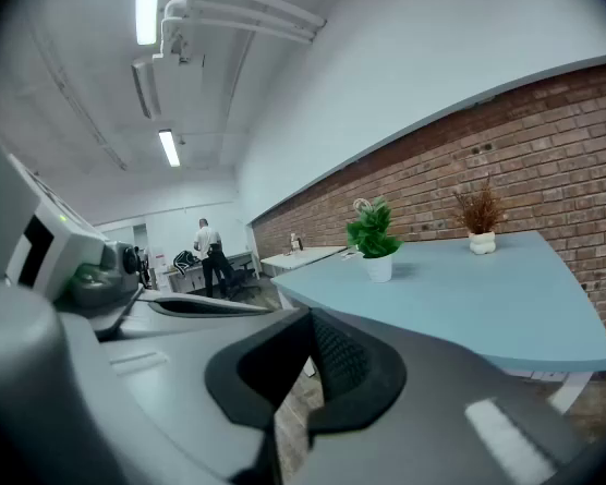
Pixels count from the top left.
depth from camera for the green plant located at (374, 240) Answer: 50 cm
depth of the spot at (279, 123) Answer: 167 cm
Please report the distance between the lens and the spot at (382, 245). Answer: 50 cm
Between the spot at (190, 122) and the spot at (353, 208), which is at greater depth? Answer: the spot at (190, 122)
